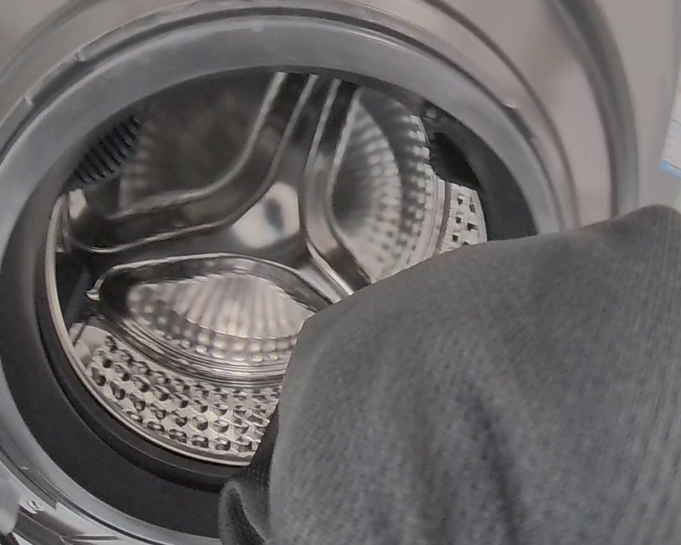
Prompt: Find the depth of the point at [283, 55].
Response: The depth is 3.5in.

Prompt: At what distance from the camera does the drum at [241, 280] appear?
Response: 17.3in, roughly.

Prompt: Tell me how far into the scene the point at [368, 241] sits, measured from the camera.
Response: That's 17.8in.

